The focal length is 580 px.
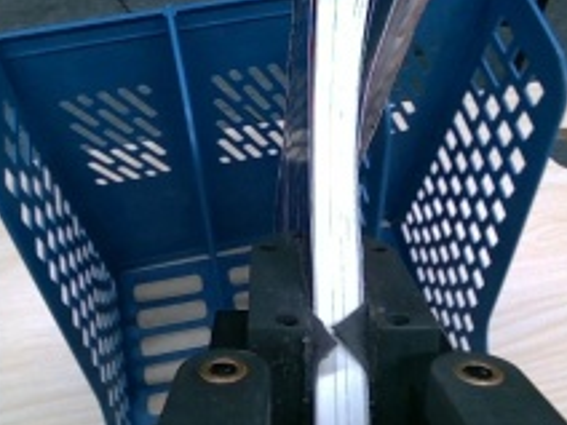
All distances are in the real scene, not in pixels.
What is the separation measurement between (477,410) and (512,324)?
0.460m

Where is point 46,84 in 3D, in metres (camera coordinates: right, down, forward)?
(-0.120, -0.065, 0.296)

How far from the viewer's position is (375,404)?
0.261 feet

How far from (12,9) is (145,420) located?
1423mm

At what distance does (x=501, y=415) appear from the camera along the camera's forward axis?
0.064m

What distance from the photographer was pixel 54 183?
13.28 inches

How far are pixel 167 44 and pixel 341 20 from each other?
0.218 m

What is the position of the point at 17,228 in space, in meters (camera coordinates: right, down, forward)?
(-0.116, 0.007, 0.250)

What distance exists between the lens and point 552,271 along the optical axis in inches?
20.13

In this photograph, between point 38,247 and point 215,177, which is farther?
point 215,177

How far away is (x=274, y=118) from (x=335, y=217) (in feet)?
0.935

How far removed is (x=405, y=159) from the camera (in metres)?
0.440

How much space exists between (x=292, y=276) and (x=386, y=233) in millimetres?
430

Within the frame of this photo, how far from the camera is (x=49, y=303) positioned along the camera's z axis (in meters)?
0.277

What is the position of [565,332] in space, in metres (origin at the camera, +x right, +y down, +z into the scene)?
(0.237, 0.101, 0.484)

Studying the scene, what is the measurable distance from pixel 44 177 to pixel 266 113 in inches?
5.31

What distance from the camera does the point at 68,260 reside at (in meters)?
0.327

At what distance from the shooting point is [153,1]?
157.0cm

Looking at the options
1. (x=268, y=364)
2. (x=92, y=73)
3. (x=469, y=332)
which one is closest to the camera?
(x=268, y=364)

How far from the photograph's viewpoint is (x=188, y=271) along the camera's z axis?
1.640ft

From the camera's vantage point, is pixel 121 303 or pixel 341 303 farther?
pixel 121 303

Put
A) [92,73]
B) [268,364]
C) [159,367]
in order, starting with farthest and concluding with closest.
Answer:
[159,367] > [92,73] > [268,364]

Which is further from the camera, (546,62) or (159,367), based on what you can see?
(159,367)
